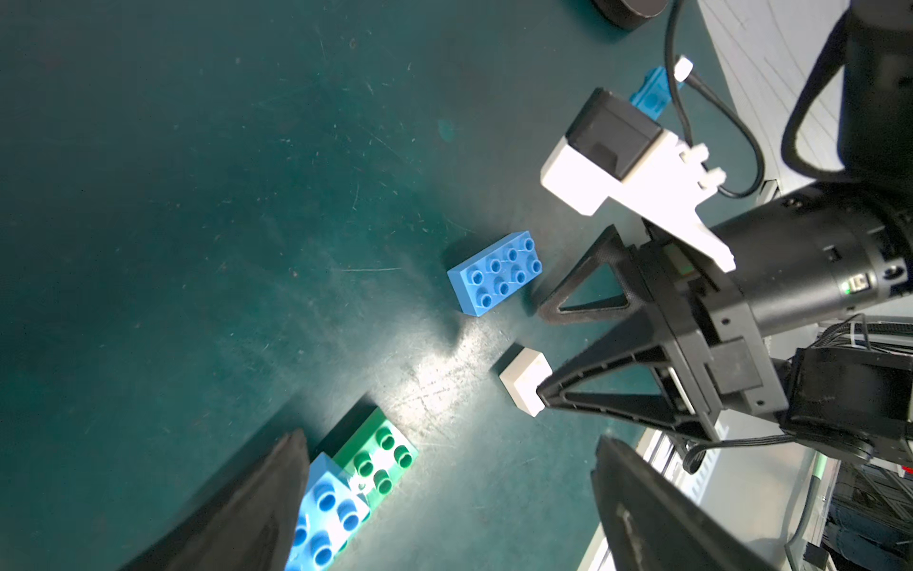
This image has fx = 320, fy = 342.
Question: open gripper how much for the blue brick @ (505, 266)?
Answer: 1.4 inches.

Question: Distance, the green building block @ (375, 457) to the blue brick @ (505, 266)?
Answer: 5.4 inches.

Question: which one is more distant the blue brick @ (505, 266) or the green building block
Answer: The blue brick.

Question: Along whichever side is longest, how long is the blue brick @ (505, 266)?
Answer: 2.6 inches.

